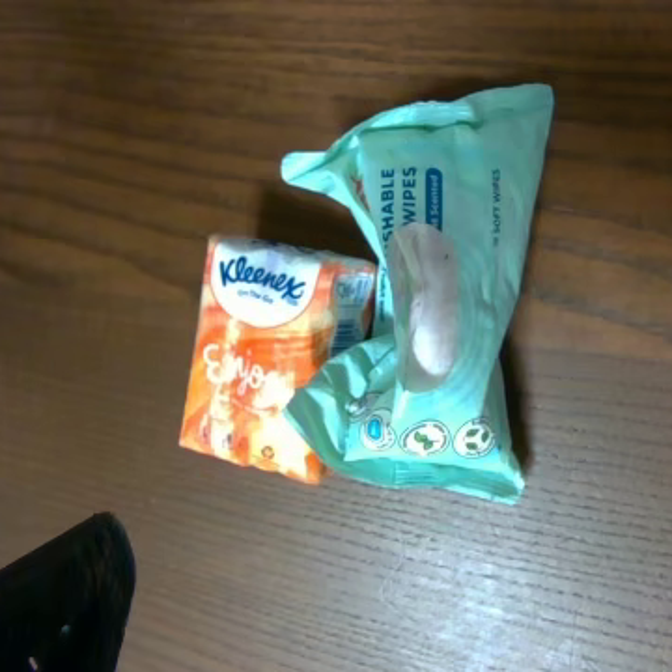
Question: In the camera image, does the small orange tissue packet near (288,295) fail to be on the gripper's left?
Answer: no

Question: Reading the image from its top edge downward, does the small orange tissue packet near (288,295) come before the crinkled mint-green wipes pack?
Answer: yes

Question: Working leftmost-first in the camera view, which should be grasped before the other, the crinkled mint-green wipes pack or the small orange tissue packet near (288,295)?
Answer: the small orange tissue packet

